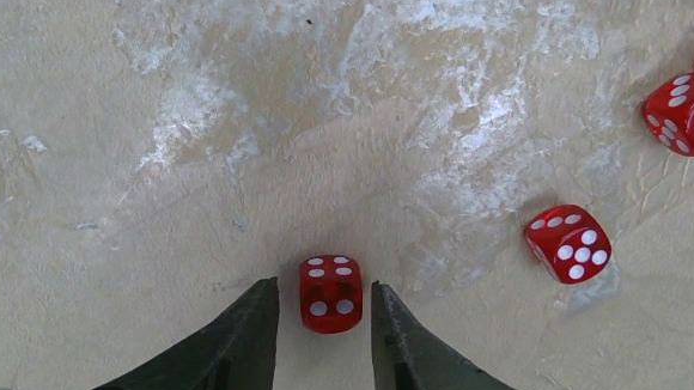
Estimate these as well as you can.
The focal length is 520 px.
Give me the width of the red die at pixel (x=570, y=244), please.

approximately 1.8 cm

